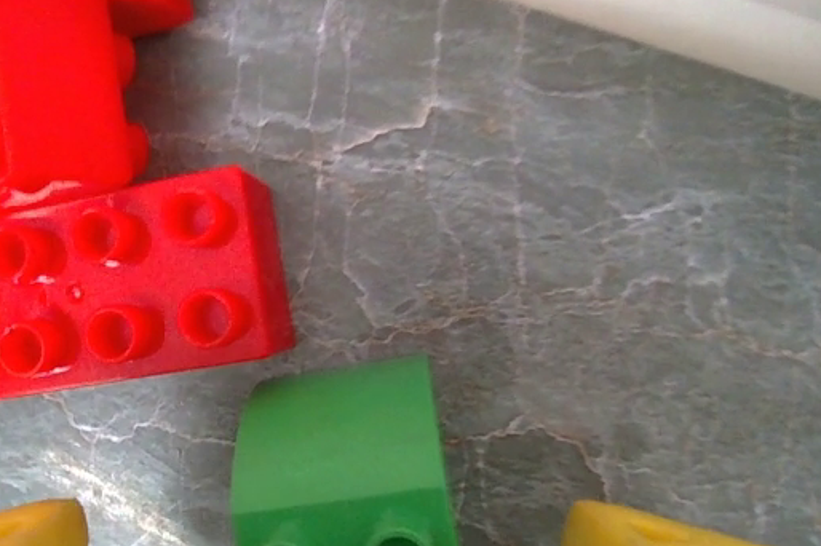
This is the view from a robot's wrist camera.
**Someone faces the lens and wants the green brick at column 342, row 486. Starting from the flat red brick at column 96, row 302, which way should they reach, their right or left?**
Left

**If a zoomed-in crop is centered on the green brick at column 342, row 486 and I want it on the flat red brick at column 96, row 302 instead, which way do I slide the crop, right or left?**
Left

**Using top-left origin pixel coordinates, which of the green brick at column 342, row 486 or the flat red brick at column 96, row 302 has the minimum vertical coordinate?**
The flat red brick

